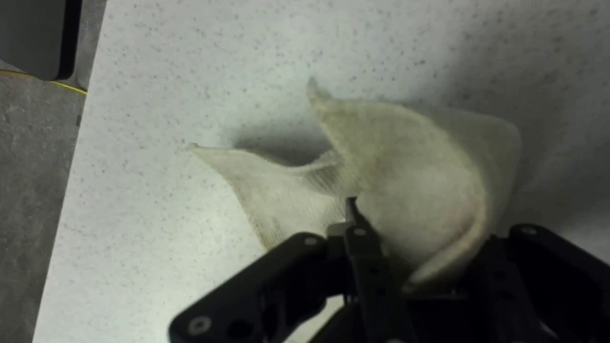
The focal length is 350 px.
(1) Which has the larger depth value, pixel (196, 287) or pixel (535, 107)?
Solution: pixel (196, 287)
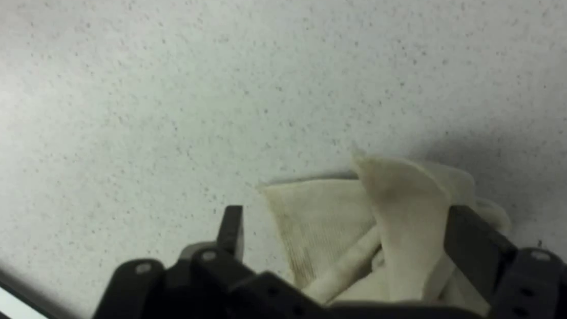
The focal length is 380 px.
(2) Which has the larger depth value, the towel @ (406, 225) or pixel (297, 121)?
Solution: pixel (297, 121)
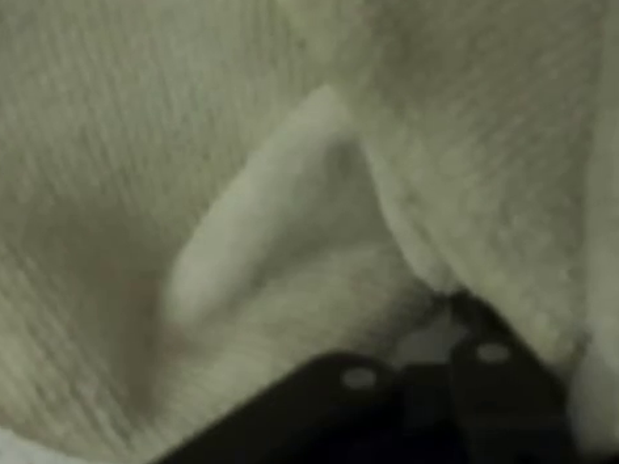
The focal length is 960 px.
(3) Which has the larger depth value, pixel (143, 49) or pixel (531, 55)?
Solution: pixel (143, 49)
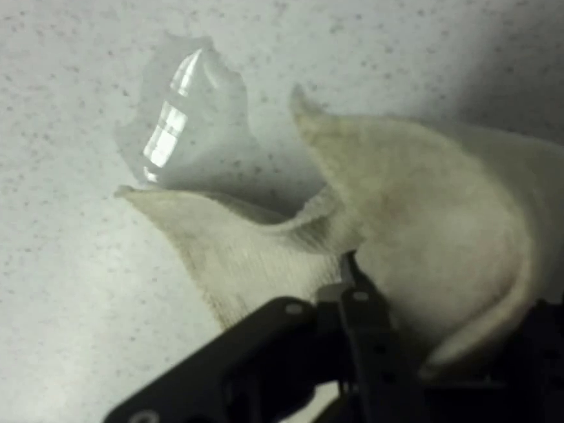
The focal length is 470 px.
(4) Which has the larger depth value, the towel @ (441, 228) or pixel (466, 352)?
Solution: the towel @ (441, 228)
